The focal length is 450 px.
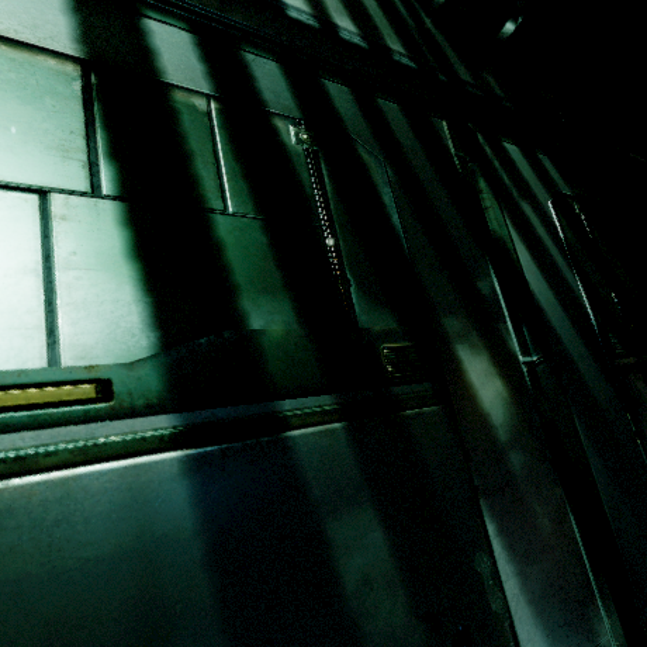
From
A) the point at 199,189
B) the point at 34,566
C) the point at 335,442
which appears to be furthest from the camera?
the point at 199,189

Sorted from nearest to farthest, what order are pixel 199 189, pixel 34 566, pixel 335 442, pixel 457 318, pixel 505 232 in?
1. pixel 34 566
2. pixel 335 442
3. pixel 199 189
4. pixel 457 318
5. pixel 505 232

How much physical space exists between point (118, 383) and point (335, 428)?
1.42ft

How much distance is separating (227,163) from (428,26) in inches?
52.4

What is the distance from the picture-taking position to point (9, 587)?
0.65 metres

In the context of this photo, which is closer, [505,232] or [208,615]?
[208,615]

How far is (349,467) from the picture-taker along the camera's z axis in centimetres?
96

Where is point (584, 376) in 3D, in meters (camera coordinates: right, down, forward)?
(0.94, 0.19, 1.54)

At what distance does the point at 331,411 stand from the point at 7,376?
576mm

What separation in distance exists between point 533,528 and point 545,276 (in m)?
0.93

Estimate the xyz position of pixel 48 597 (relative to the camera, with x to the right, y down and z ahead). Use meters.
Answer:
(-0.39, 0.39, 0.66)

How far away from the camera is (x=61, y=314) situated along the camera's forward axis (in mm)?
827

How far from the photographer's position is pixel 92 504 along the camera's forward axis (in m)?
0.73

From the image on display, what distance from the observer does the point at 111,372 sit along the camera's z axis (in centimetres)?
82

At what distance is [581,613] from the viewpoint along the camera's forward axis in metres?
1.12

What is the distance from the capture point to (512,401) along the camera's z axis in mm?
1305

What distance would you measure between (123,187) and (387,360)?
0.69 m

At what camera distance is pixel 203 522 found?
79cm

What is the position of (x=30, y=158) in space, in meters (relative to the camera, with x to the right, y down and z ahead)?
(-0.54, -0.30, 0.91)

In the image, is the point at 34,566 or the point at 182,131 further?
the point at 182,131

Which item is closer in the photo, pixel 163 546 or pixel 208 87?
pixel 163 546

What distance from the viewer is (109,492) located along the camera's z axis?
74 cm

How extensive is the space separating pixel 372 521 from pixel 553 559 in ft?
2.00
